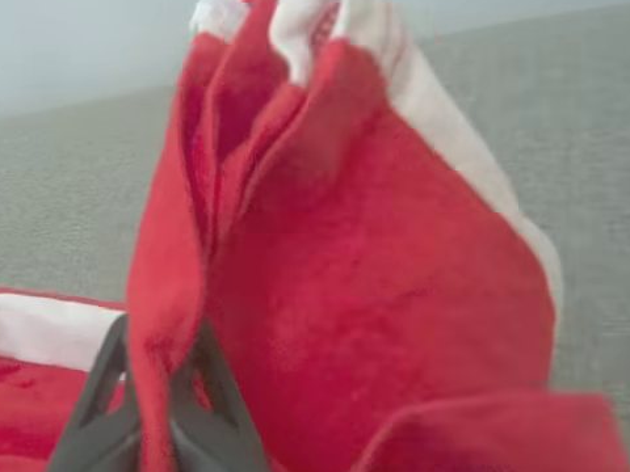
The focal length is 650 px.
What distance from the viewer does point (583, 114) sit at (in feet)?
0.958

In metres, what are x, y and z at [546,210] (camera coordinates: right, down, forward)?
(0.081, -0.008, 0.255)

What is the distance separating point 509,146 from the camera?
0.948 feet

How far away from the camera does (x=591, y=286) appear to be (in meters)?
0.224

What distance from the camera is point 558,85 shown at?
0.316 meters

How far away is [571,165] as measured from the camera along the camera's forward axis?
0.269 meters

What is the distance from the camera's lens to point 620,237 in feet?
0.774

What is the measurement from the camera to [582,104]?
0.299 m

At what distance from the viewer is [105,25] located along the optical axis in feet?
1.803

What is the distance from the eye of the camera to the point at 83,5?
541 millimetres

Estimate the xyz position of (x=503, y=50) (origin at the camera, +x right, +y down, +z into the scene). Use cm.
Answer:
(9.0, -9.0, 35.6)
